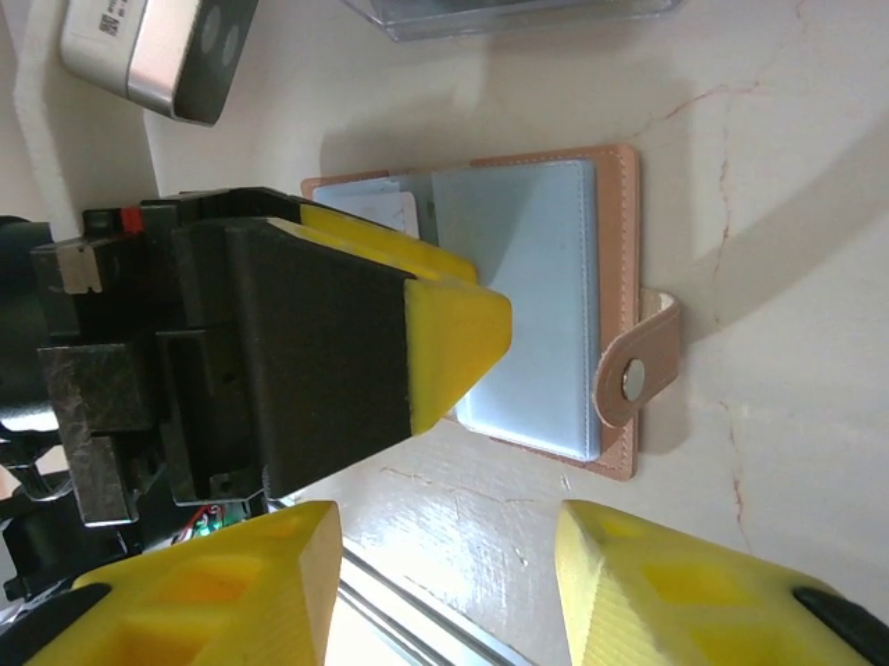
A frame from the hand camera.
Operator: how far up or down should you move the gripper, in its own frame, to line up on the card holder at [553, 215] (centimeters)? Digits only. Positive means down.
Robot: -3.0
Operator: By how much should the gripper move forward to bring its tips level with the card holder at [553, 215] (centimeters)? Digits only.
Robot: 9.3
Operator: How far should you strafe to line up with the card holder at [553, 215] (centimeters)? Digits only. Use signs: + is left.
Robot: -3.1
